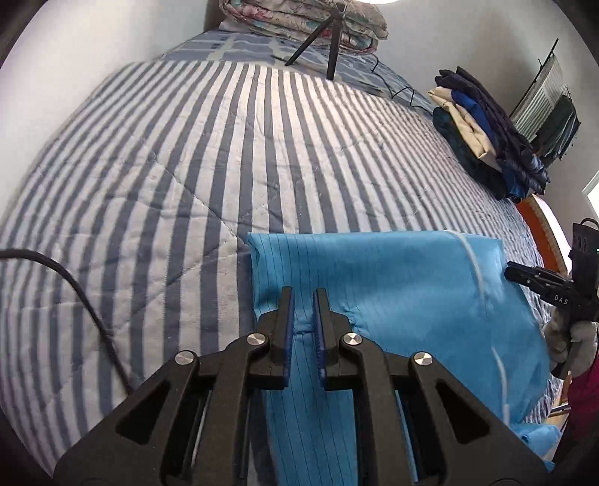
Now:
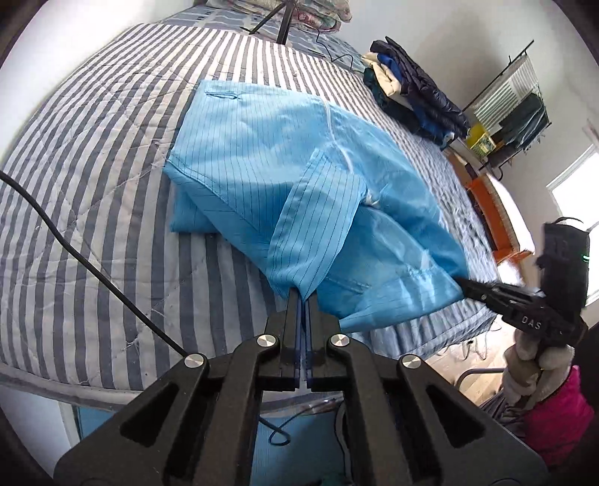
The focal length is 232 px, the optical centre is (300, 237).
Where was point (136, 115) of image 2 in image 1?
[145, 350]
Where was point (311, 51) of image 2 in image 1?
[364, 84]
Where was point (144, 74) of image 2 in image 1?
[132, 190]
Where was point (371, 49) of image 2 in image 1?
[440, 83]
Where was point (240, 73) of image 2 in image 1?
[311, 162]
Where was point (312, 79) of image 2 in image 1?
[399, 146]
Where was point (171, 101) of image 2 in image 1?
[205, 295]
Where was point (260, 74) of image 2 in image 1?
[340, 159]
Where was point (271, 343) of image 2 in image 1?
on the gripper
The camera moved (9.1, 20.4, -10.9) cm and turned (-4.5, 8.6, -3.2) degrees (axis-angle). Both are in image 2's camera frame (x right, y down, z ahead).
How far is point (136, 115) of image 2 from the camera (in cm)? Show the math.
Match in image 1: (145, 350)
Lens distortion: too large to triangulate
Estimated depth ≈ 20.1 cm
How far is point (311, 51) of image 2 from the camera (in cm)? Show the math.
Match in image 1: (364, 84)
Lens distortion: too large to triangulate
Estimated depth ≈ 65.0 cm
